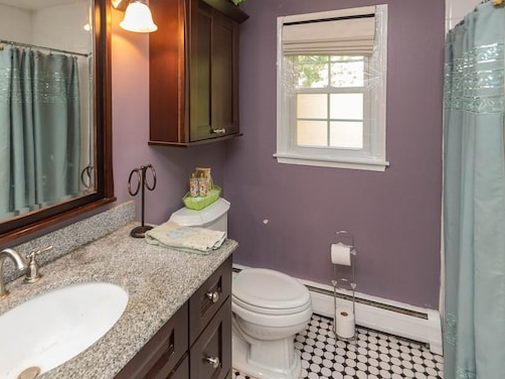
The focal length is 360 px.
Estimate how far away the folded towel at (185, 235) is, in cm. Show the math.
Edges: (146, 231), (222, 244)
Actual span: about 31.6 cm
Apparent span = sqrt((222 - 146)^2 + (244 - 231)^2) = 77 px
Distance = focal length * actual span / apparent span = 360 * 31.6 / 77 = 147.7 cm
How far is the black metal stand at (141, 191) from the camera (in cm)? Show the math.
Edges: (142, 165), (142, 238)
Actual span: about 34.9 cm
Apparent span = 238 - 165 = 73 px
Distance = focal length * actual span / apparent span = 360 * 34.9 / 73 = 172.1 cm
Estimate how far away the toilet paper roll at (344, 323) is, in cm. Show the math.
Edges: (344, 310), (345, 339)
Actual span: about 17.5 cm
Apparent span = sqrt((345 - 344)^2 + (339 - 310)^2) = 29 px
Distance = focal length * actual span / apparent span = 360 * 17.5 / 29 = 217.2 cm
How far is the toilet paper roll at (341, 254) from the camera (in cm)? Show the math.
Edges: (341, 243), (341, 265)
Actual span: about 13.9 cm
Apparent span = 265 - 243 = 22 px
Distance = focal length * actual span / apparent span = 360 * 13.9 / 22 = 227.5 cm
